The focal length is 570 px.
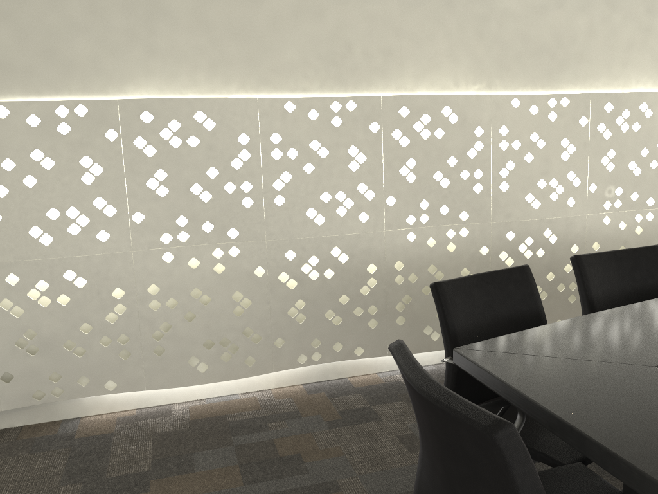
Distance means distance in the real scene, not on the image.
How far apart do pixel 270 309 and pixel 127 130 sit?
1.03 metres

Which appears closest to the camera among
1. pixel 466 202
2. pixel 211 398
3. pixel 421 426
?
pixel 421 426

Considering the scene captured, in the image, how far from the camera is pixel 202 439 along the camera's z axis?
236cm

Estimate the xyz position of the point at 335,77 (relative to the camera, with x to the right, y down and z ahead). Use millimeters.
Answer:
(29, -806, 2713)

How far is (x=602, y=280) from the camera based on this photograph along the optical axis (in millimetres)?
2044

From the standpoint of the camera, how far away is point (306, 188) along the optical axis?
2.68 metres

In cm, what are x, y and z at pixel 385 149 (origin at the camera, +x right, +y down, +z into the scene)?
(28, -47, 277)

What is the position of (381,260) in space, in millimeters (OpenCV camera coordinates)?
(262, 69, 2846)

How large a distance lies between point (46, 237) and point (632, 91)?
3116mm

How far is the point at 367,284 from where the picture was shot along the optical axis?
284cm

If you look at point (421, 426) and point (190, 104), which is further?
point (190, 104)

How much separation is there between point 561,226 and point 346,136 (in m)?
1.31

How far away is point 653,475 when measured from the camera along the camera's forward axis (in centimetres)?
85

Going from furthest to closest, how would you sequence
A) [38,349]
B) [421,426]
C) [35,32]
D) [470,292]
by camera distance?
[38,349] > [35,32] > [470,292] > [421,426]

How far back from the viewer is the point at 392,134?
111 inches

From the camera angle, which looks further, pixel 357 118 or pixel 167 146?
pixel 357 118

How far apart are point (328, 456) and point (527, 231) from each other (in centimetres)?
162

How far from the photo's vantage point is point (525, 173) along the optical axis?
3.00 m

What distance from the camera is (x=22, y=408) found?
2.54 m

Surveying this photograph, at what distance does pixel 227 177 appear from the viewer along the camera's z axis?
102 inches

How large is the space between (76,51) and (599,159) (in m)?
2.66

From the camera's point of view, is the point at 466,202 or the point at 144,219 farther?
the point at 466,202

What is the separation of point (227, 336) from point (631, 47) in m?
2.67
